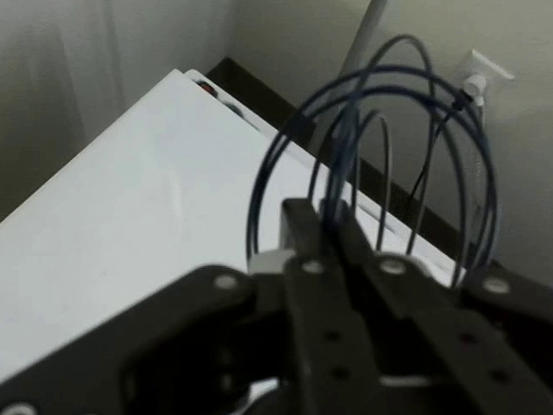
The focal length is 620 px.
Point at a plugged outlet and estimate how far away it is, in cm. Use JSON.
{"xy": [483, 76], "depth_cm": 90.3}
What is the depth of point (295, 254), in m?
0.136
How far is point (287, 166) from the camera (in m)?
0.614
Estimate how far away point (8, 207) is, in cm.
102.2
